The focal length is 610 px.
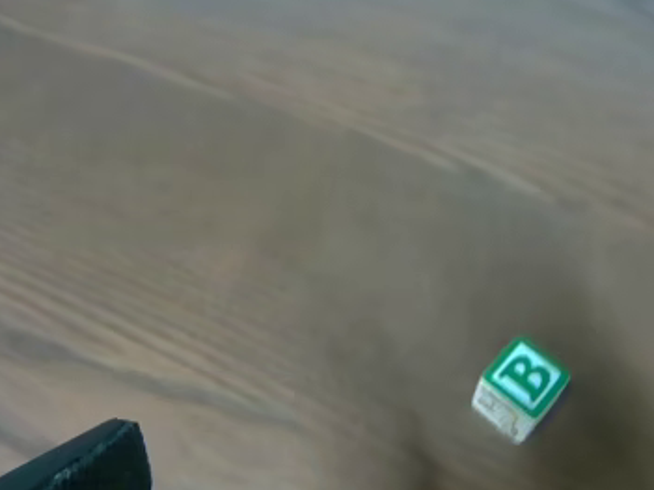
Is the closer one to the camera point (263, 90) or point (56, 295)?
point (56, 295)

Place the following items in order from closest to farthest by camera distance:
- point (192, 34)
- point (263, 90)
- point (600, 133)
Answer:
1. point (600, 133)
2. point (263, 90)
3. point (192, 34)

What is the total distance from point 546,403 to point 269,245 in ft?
0.557

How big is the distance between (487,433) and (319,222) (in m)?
0.148

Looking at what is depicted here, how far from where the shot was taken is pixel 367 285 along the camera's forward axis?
1.055 ft

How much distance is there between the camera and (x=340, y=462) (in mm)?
269

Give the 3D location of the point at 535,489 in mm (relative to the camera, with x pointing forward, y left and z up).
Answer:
(254, -91, -107)

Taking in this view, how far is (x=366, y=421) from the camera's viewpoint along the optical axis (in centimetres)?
27.8

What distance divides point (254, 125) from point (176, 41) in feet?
0.353

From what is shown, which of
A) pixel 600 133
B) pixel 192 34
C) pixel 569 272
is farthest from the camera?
pixel 192 34

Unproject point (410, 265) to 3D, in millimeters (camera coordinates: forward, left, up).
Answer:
(327, -46, -11)

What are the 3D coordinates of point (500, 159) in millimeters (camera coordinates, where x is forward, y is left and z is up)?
(371, -110, 54)

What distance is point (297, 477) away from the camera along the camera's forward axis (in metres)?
0.266

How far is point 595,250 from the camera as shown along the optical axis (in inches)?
12.84

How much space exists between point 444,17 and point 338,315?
27.6cm

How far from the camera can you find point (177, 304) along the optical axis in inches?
12.66

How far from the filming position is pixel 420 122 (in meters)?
0.395

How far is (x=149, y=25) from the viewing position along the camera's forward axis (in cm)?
46.6

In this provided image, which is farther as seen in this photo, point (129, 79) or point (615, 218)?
point (129, 79)

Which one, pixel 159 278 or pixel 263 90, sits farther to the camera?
pixel 263 90

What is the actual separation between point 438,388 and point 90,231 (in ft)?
0.680

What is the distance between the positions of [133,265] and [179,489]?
12.2 centimetres

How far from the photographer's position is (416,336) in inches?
11.91
